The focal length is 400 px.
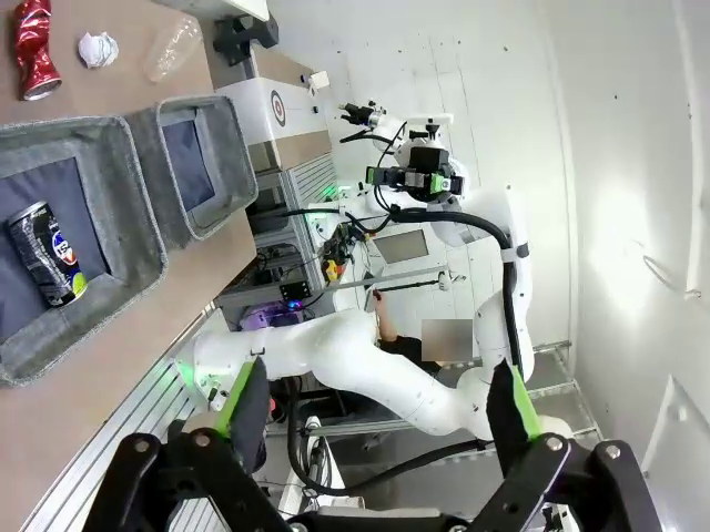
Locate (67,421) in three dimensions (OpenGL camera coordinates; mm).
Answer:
(-330, -170, -349)

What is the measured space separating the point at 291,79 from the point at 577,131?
7.361 feet

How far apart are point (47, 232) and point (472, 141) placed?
3263 millimetres

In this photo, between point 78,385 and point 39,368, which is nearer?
point 39,368

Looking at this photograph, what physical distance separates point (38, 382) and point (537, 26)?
3.69 meters

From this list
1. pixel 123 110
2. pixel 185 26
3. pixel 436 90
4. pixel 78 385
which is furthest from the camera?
pixel 436 90

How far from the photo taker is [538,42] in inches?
107.74

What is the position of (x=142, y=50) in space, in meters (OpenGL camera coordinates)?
(-0.379, 0.389, -0.561)

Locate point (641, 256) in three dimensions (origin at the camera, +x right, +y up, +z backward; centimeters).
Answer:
(184.5, 9.8, -217.5)

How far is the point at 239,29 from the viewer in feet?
9.19

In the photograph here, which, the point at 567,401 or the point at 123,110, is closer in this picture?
the point at 123,110

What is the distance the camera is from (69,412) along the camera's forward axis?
1.169 ft

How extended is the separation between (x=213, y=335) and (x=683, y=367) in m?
2.47

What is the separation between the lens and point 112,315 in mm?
375

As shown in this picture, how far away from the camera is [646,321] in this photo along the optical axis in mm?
2194

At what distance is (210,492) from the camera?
0.08 metres

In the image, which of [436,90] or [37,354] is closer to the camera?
[37,354]

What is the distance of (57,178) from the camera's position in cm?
38.1

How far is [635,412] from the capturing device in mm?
2385

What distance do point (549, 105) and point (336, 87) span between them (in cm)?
180.8

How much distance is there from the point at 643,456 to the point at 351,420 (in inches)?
87.47

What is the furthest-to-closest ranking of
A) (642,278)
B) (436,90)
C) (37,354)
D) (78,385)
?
(436,90)
(642,278)
(78,385)
(37,354)

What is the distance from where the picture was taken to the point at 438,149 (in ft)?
2.04
